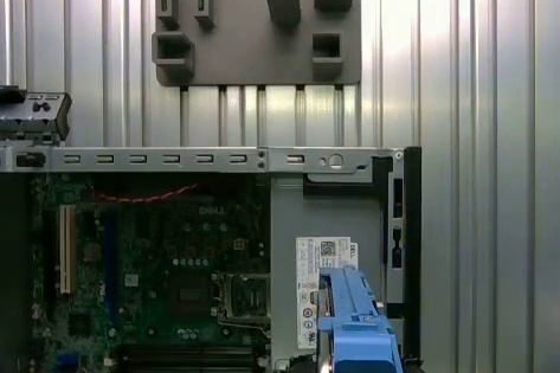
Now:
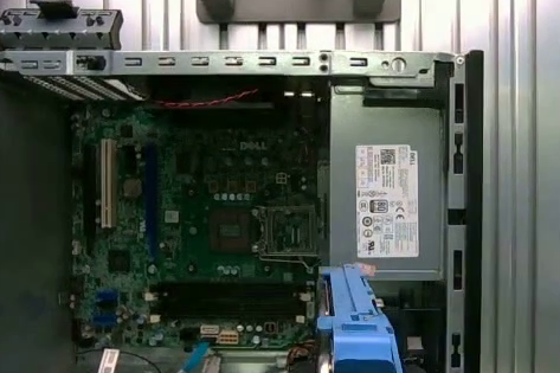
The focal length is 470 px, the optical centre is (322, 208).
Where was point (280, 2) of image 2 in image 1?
[239, 66]
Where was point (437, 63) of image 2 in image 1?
[375, 159]
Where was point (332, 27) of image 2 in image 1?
[292, 89]
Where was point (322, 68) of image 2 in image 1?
[259, 165]
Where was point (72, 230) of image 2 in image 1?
[33, 293]
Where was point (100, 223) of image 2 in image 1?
[59, 288]
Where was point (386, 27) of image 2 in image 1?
[346, 89]
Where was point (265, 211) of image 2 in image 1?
[224, 276]
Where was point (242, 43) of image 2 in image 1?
[203, 103]
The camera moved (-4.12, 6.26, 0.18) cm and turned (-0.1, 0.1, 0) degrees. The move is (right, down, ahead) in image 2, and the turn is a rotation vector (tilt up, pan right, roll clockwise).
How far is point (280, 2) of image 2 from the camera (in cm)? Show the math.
Same point in image 1: (239, 66)
Lens distortion: small
With the camera's turn undone = (239, 66) rotated by (0.1, -0.1, 0) degrees = (238, 65)
Shift in y = 65 - 2 = 63 px
Pixels from centre = 65 - 208 = -143 px
Depth = (focal length × move down - pixels from centre × move ahead) / shift = (470 × 6.26 - (-143) × 0.18) / 63 = (2942.2 - (-25.74)) / 63 = 2967.94 / 63 = 47.1 cm
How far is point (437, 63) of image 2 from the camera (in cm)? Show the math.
Same point in image 1: (375, 159)
Lens distortion: small
With the camera's turn undone = (375, 159) rotated by (0.1, -0.1, 0) degrees = (374, 158)
Shift in y = 158 - 63 = 95 px
Pixels from centre = 158 - 208 = -50 px
Depth = (focal length × move down - pixels from centre × move ahead) / shift = (470 × 6.26 - (-50) × 0.18) / 95 = (2942.2 - (-9)) / 95 = 2951.2 / 95 = 31.1 cm
